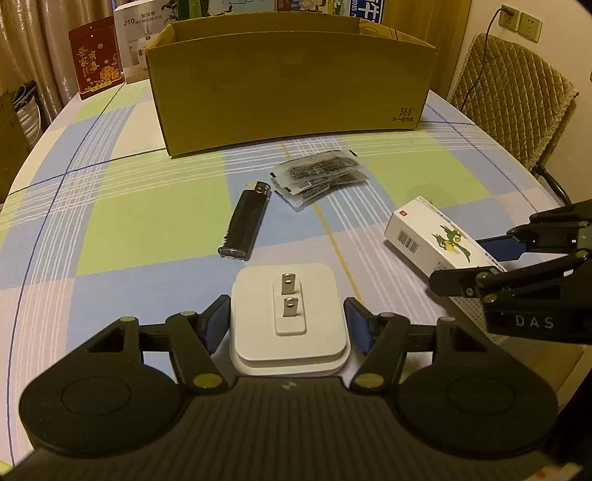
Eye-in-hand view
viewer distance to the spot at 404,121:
13.2 inches
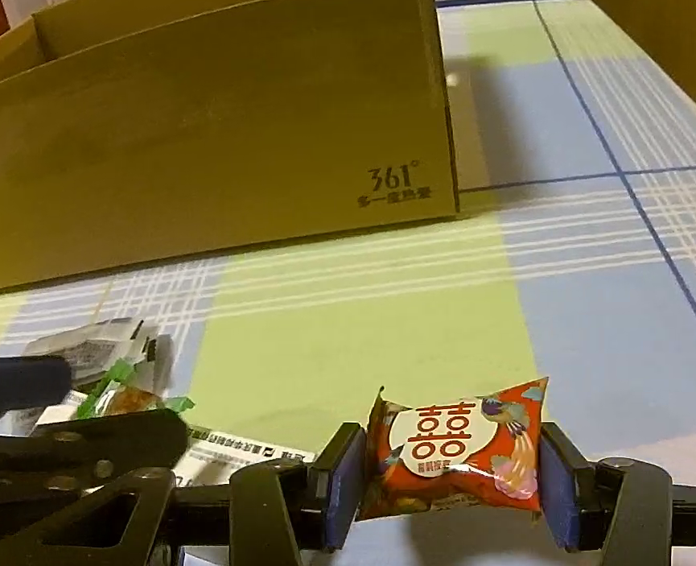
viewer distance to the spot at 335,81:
10.2 inches
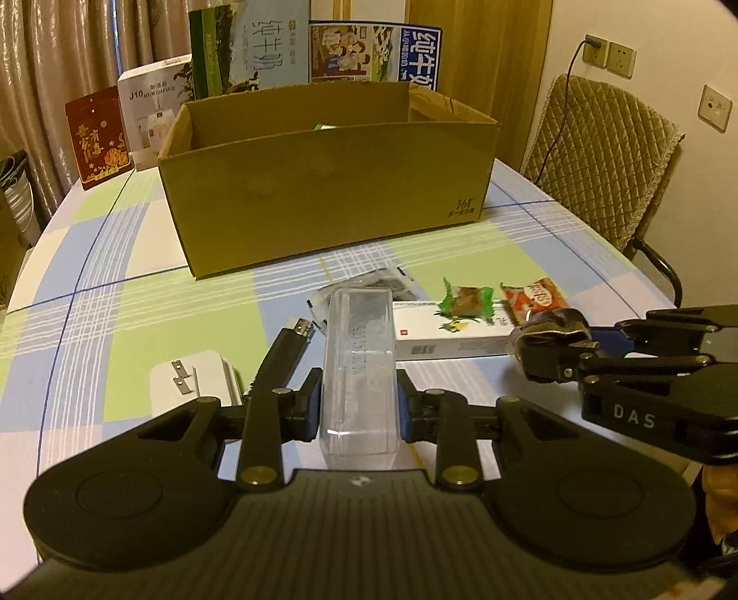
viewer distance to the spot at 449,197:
14.3 inches
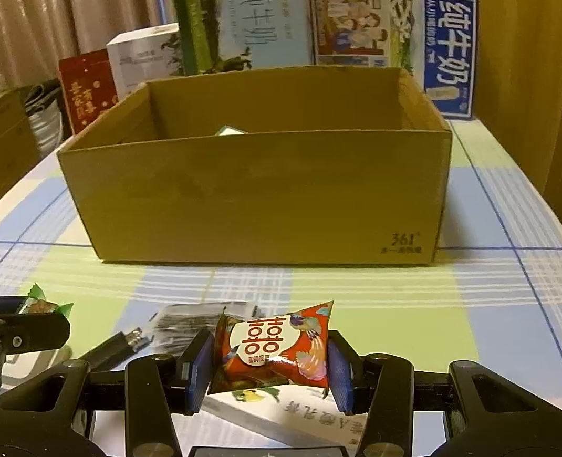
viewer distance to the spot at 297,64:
23.4 inches
